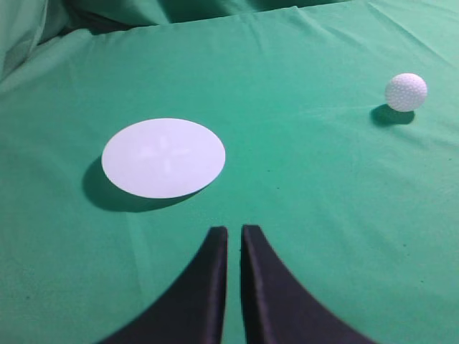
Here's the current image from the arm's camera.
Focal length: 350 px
What's the distance between the gripper's fingertips and the round white plate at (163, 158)? Tell me briefly.
0.235 metres away.
Find the gripper displacement, left-right and up-down in the camera view, that aligns it with the white dimpled ball. Tell me briefly.
Jog 0.171 metres right and 0.012 metres up.
how far do the fingers have to go forward to get to the green table cloth at (349, 189)
Tell me briefly.
0.171 metres in the pointing direction.
distance from camera to the white dimpled ball? Tell me briefly.
Roughly 0.351 metres.
Is the target, the green table cloth at (349, 189), left or right of where the fingers are? Tell me briefly.
The green table cloth at (349, 189)? right.
